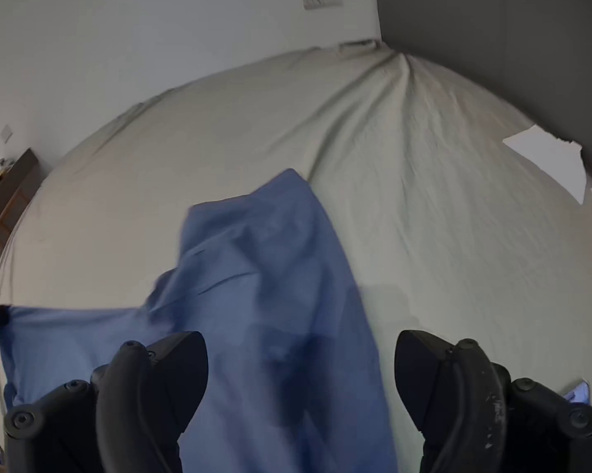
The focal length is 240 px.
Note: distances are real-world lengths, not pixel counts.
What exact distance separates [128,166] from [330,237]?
1.699 feet

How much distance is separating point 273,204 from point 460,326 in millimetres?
215

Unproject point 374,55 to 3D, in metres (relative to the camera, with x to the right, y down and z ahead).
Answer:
(0.269, -0.630, 0.624)

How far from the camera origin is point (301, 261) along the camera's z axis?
221mm

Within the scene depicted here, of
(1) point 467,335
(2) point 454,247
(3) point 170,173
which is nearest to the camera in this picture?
(1) point 467,335

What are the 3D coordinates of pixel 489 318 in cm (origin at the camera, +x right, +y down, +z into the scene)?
(15.7, 6.9, 14.1)

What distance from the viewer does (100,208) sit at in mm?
369

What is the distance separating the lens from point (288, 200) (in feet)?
0.83

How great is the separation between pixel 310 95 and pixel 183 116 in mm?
367

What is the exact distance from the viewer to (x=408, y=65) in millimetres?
511

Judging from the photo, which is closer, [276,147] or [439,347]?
[439,347]

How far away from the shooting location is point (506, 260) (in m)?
0.16

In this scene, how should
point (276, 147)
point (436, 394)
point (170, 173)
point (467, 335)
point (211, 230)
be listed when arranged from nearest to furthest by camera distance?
point (436, 394), point (467, 335), point (211, 230), point (276, 147), point (170, 173)

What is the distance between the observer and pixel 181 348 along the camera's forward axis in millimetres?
82

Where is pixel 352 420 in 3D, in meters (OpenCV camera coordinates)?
(0.038, 0.131, 0.130)

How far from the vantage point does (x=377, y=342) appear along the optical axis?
6.24 inches

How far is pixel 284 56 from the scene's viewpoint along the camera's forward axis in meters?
0.80

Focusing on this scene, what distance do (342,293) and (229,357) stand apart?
11.2 centimetres

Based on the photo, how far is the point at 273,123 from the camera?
392mm

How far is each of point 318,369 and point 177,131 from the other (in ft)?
1.90

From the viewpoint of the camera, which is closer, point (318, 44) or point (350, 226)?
point (350, 226)

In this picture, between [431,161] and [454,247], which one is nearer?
[454,247]

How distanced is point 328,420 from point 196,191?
12.42 inches
